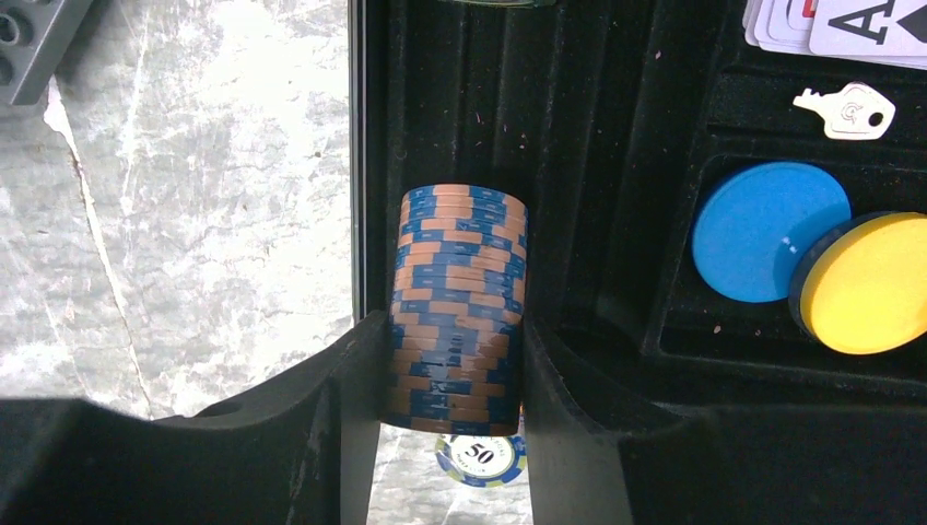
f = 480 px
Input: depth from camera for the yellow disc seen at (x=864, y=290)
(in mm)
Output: 150mm
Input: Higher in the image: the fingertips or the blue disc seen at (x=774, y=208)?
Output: the blue disc seen at (x=774, y=208)
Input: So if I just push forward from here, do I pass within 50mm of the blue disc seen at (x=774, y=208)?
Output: no
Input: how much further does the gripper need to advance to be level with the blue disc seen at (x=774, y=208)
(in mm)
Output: 30mm
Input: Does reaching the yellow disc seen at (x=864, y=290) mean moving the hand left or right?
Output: right
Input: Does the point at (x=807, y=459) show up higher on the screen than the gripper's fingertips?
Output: no
